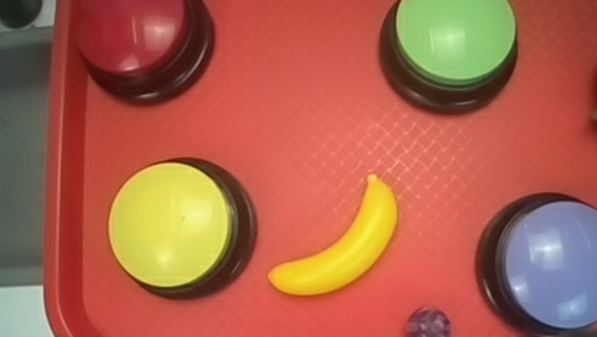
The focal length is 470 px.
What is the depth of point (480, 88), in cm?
28.3
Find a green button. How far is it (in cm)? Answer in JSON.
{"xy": [455, 30], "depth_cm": 26.9}
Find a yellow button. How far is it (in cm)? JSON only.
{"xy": [171, 227], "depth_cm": 25.8}
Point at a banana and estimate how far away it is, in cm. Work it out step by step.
Pixel: (340, 250)
Opposite edges: (294, 294), (394, 198)
Size in pixels = √((394 - 294)² + (294 - 198)²) = 139 px
Real size ≈ 8.3 cm
Depth = focal length × real size / size in pixels = 470 × 8.3 / 139 = 28.1 cm
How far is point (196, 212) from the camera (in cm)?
26.0
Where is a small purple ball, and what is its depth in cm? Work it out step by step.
Pixel: (430, 327)
Opposite edges: (405, 331), (450, 331)
Size in pixels = 450 - 405 = 45 px
Real size ≈ 2.6 cm
Depth = focal length × real size / size in pixels = 470 × 2.6 / 45 = 27.2 cm
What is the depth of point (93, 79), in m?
0.30
